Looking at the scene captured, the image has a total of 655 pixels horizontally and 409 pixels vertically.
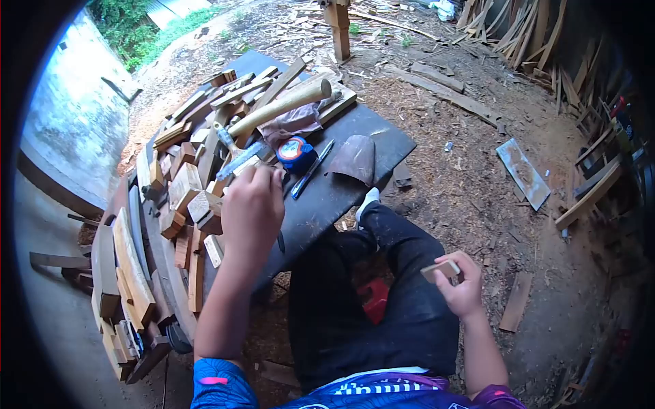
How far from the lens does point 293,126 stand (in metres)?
0.379

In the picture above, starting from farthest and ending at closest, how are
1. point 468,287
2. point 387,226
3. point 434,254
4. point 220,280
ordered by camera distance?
point 387,226 > point 434,254 > point 468,287 > point 220,280

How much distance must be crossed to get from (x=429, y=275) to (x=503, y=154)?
1420 mm

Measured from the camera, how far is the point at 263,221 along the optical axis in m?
0.236

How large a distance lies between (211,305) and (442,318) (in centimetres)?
49.2

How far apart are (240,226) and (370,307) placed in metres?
0.492

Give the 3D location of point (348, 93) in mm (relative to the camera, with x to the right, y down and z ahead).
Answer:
(25, -252, 410)

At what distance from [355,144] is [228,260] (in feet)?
0.919

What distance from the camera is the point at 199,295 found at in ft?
1.062

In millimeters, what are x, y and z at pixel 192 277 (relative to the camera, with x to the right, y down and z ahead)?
(-283, 134, 326)

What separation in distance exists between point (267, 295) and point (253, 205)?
2.919ft

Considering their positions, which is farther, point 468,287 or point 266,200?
point 468,287

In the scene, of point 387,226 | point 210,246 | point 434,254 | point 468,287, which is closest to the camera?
point 468,287

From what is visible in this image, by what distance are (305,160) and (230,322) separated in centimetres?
29.3

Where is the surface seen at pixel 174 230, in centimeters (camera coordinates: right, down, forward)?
(-33.1, 4.4, 33.4)

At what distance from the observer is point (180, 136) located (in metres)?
0.460

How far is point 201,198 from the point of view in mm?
257

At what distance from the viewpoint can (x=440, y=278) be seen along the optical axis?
12.44 inches

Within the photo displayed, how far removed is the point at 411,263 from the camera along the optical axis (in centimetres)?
55.0

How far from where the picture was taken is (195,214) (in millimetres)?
251

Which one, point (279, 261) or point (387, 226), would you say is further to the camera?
point (387, 226)

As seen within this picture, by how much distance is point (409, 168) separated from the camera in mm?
1171

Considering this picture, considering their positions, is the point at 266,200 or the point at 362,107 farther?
the point at 362,107
